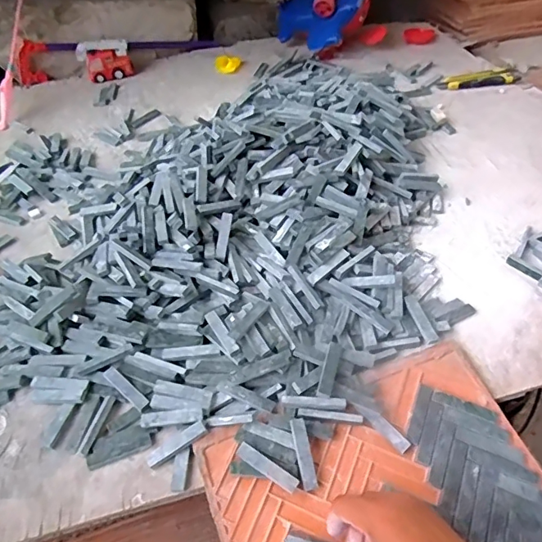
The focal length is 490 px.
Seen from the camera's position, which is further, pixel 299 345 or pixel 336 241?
pixel 336 241

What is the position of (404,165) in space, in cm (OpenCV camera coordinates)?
(18.7, -14.7, 69.1)

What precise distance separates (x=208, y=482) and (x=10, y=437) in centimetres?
20.3

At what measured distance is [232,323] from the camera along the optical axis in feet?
1.744

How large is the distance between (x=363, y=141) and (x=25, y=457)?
548 mm

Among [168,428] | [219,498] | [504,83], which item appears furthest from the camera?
[504,83]

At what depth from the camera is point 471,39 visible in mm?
1008

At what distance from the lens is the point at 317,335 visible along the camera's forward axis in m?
0.538

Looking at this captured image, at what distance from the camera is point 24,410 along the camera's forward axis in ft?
1.646

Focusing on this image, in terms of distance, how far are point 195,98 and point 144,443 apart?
2.098 ft

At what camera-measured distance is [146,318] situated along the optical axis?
0.561 meters

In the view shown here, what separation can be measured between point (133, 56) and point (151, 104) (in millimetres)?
187

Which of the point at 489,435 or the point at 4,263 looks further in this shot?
the point at 4,263

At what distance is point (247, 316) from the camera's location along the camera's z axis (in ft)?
1.729

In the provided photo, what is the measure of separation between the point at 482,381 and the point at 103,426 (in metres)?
0.384

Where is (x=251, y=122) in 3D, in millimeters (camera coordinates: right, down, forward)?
(-26, -200, 667)

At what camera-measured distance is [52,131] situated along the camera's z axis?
856mm

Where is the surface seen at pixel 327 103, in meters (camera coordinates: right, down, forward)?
(0.084, -0.246, 0.727)

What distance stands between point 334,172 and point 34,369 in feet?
1.381

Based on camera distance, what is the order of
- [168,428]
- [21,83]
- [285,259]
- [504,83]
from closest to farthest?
[168,428] < [285,259] < [504,83] < [21,83]

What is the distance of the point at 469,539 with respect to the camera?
418 mm

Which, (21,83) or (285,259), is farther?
(21,83)

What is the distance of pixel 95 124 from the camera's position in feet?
2.845
